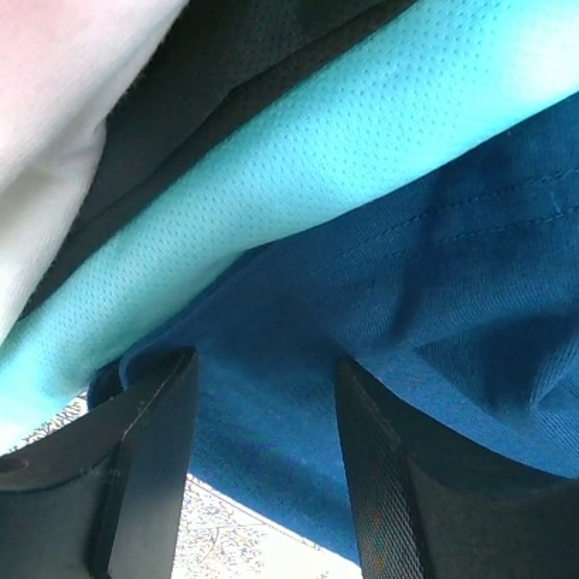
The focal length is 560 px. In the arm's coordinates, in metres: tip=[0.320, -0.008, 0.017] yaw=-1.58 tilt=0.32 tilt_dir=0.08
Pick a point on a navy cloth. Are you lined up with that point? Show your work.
Navy cloth: pixel (537, 292)
Going straight down, the gripper lands at: (261, 365)
Gap right in the picture ≈ 0.062 m
Gap up in the picture ≈ 0.032 m
Picture right, in the arm's axes = (cos(yaw), sin(yaw)) = (cos(-1.58), sin(-1.58)) = (-0.009, -1.000)
Picture up, in the arm's axes = (-sin(yaw), cos(yaw)) = (1.000, -0.009)
Move = gap right × picture right + gap up × picture up = 0.062 × (-0.009, -1.000) + 0.032 × (1.000, -0.009) = (0.031, -0.062) m
Target = tip + move = (0.320, -0.008) + (0.031, -0.062) = (0.351, -0.070) m
Distance to move = √(0.031² + (-0.062)²) = 0.069 m
Lined up (within 0.02 m)? 0.069 ≥ 0.02, so no
